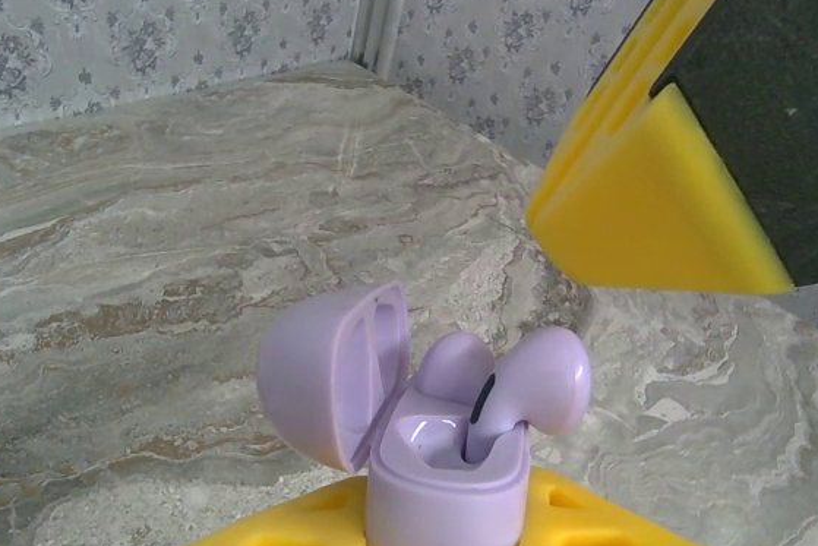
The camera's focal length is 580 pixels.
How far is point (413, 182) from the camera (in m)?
0.534
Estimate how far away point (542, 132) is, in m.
0.683
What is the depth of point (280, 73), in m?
0.648
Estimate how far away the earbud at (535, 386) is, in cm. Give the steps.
True size ≈ 1.5 cm
Edge pixels: (473, 408), (588, 369)
Size in the image = √((588 − 473)² + (408 − 369)²) = 121 px
Depth = focal length × true size ÷ size in the image = 580 × 1.5 ÷ 121 = 7.2 cm
